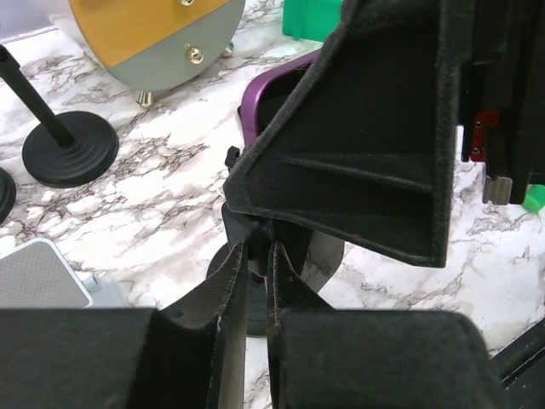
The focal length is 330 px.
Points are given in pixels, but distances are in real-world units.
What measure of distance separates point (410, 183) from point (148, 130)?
429mm

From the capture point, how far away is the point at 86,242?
0.37 metres

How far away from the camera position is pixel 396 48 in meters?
0.07

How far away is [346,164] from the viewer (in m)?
0.10

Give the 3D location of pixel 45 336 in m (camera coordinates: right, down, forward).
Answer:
(-0.023, 0.013, 0.033)

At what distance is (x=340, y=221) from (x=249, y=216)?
1.89 inches

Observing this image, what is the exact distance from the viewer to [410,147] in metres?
0.09

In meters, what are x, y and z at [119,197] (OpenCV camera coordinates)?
(-0.188, -0.014, 0.401)

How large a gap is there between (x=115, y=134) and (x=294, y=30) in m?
0.32

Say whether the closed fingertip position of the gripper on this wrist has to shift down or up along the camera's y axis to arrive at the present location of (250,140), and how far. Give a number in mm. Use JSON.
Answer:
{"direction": "up", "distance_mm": 44}

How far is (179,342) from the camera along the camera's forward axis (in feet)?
0.13

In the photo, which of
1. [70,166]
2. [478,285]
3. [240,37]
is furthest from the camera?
[240,37]

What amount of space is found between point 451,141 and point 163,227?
35.9 cm

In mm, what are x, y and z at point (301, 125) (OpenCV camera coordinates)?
(8, -24, 98)

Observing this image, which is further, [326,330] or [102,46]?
[102,46]

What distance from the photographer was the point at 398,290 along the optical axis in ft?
1.20

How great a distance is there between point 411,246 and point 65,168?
1.400ft

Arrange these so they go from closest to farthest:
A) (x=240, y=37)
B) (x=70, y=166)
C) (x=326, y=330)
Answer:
(x=326, y=330)
(x=70, y=166)
(x=240, y=37)

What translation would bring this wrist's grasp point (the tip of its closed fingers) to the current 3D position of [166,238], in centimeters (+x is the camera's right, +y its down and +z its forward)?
(-11.7, 1.5, 23.1)

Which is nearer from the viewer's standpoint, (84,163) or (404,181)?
(404,181)

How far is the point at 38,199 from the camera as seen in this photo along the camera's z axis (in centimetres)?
39.5

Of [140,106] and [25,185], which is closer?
[25,185]

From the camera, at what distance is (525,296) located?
36.8cm

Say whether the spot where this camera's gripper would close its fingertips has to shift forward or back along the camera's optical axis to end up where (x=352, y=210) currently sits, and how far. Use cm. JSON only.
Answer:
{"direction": "back", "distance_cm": 4.4}

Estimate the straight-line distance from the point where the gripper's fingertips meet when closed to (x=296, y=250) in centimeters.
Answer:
1.8

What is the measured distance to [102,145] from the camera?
0.42 metres
